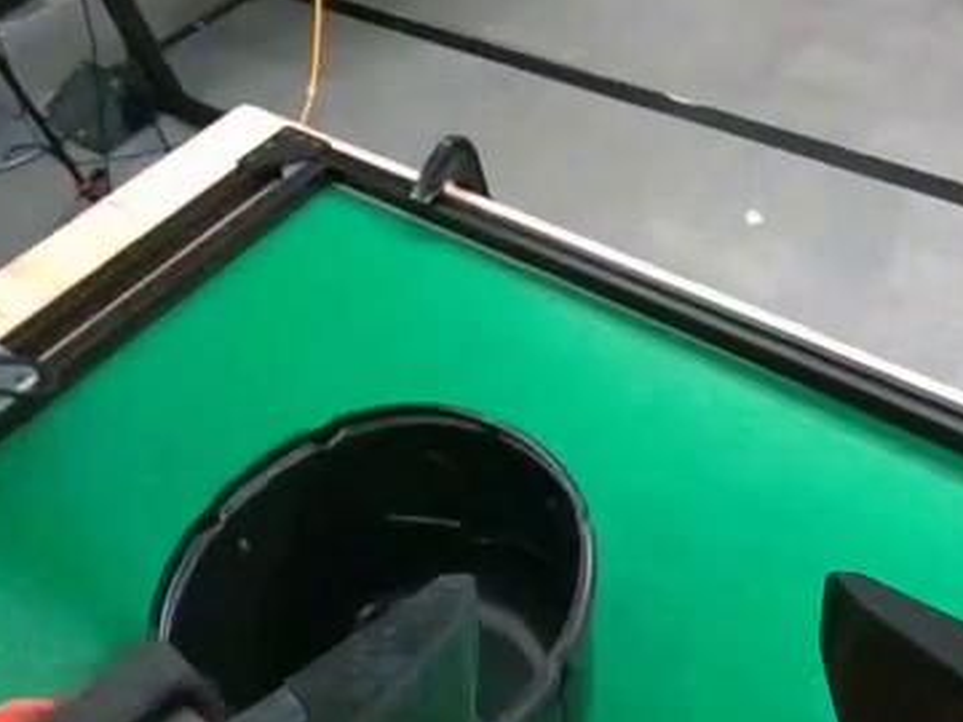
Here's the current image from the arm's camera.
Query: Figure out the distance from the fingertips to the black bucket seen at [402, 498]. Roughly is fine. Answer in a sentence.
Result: The straight-line distance between the gripper tips and the black bucket seen at [402, 498] is 33 cm.
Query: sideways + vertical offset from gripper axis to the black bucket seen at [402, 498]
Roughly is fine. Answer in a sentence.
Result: To center the black bucket seen at [402, 498] on the tool axis, the gripper moves 10 cm to the left and 11 cm down.
